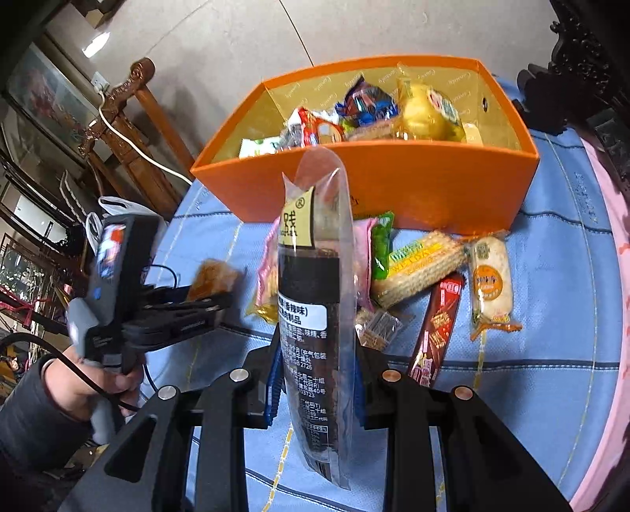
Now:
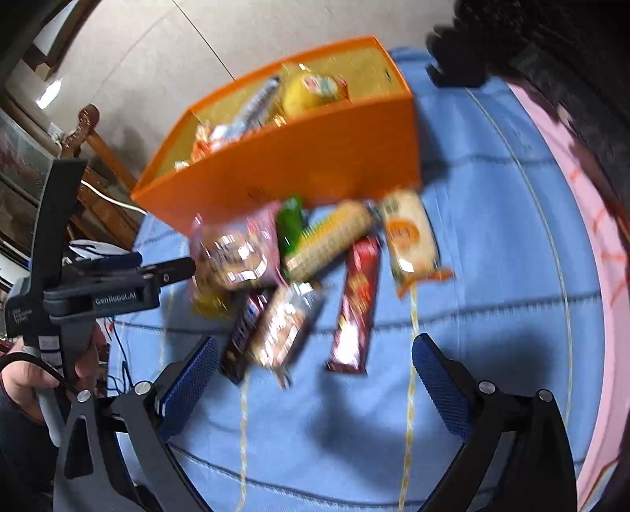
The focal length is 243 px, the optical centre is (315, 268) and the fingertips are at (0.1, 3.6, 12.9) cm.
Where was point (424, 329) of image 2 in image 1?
[486, 373]
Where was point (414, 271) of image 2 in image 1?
[492, 320]
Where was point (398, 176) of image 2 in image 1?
[492, 220]
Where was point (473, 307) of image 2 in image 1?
[527, 361]
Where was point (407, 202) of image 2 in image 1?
[496, 250]
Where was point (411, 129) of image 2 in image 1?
[524, 186]
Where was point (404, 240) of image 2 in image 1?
[489, 288]
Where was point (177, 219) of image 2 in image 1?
[240, 204]
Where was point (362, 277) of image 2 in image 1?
[445, 316]
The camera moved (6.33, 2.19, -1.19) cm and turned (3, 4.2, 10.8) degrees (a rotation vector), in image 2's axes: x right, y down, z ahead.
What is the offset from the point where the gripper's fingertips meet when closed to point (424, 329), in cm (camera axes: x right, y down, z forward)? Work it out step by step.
Same point in image 1: (486, 373)
Lens distortion: too large to triangulate
Estimated depth ≈ 17.3 cm
Right of the camera ≈ 8.6 cm
Down from the camera ≈ 4.8 cm
Offset = (right, down, depth) - fingertips = (8.6, 4.8, 17.3) - (0.1, 3.6, 12.9) = (8.5, 1.2, 4.4) cm
Between the fingers? no
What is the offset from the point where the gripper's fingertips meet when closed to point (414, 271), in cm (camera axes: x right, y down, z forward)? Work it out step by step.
Same point in image 1: (492, 320)
Lens distortion: too large to triangulate
Estimated depth ≈ 17.8 cm
Right of the camera ≈ 7.7 cm
Down from the camera ≈ 0.2 cm
Offset = (right, down, depth) - fingertips = (7.7, 0.2, 17.8) - (0.1, 3.6, 12.9) = (7.6, -3.4, 4.9) cm
Between the fingers? no
